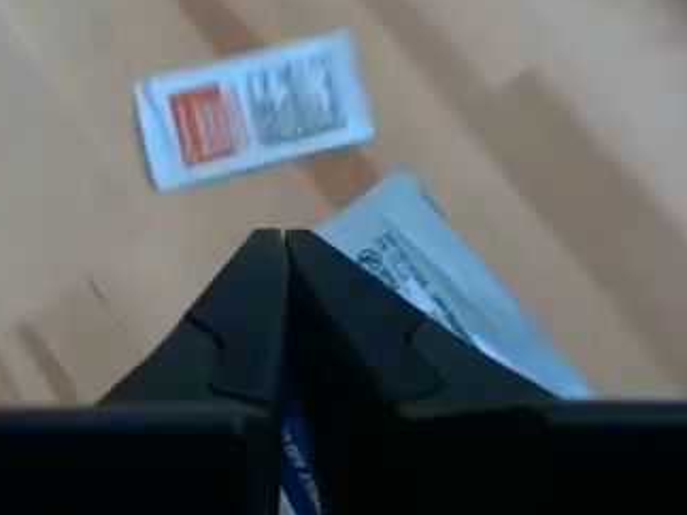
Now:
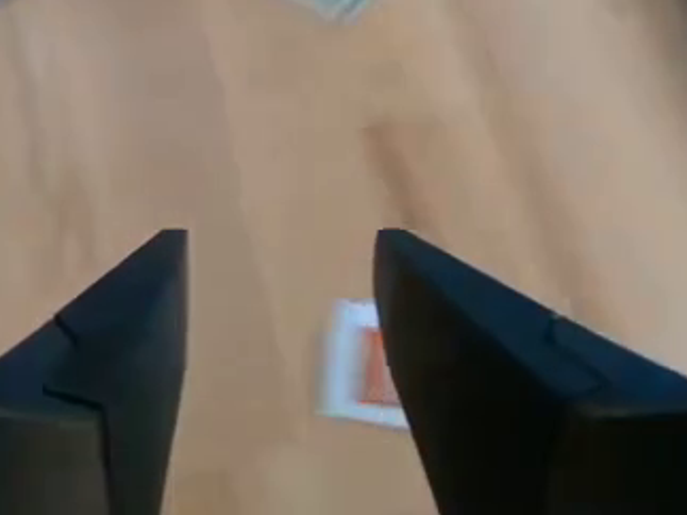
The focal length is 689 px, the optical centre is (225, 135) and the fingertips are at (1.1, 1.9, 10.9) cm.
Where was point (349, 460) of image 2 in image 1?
[208, 225]
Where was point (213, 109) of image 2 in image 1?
out of view
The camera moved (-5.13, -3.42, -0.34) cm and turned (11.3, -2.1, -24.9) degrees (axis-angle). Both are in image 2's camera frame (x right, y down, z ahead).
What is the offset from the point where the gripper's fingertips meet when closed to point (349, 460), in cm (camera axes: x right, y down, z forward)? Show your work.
Match in image 1: (208, 225)
Lens distortion: small
Without the rotation = (208, 225) rotated by (-11.3, 2.1, 24.9) degrees = (164, 353)
Parallax in x = 164 - 349 = -185 px
Pixels from centre = 164 - 225 = -61 px
Depth = (focal length × move right - pixels from centre × move ahead) / parallax = (689 × (-5.13) - (-61) × (-0.34)) / (-185) = (-3534.57 - 20.74) / (-185) = -3555.31 / (-185) = 19.2 cm
Right of the camera = (x - centre x) × depth / focal length = (349 - 225) × 19.2 / 689 = 3.5 cm
Down from the camera = (y - centre y) × depth / focal length = (460 - 135) × 19.2 / 689 = 9.1 cm
From the fingertips = (right, down, depth) - fingertips = (3.5, 9.1, 19.2) - (1.1, 1.9, 10.9) = (2.4, 7.2, 8.3) cm
Between the fingers? no
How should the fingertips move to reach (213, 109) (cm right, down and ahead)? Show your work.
Match in image 1: out of view, so can't triangulate
Depth by eye ≈ 22.3 cm
Right of the camera = (x - centre x) × depth / focal length = (213 - 225) × 22.3 / 689 = -0.4 cm
Down from the camera = (y - centre y) × depth / focal length = (109 - 135) × 22.3 / 689 = -0.8 cm
From the fingertips = (right, down, depth) - fingertips = (-0.4, -0.8, 22.3) - (1.1, 1.9, 10.9) = (-1.5, -2.7, 11.4) cm
Between the fingers? no
